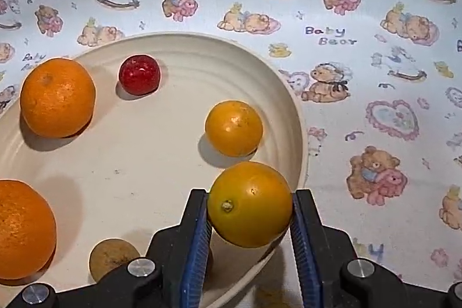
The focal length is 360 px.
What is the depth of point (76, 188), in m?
0.176
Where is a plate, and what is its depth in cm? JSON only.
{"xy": [123, 178], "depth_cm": 17.8}
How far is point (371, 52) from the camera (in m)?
0.238
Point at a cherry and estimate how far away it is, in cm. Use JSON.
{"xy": [139, 73], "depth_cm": 21.3}
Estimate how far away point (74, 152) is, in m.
0.194
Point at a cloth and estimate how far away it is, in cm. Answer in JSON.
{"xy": [459, 160], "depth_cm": 17.7}
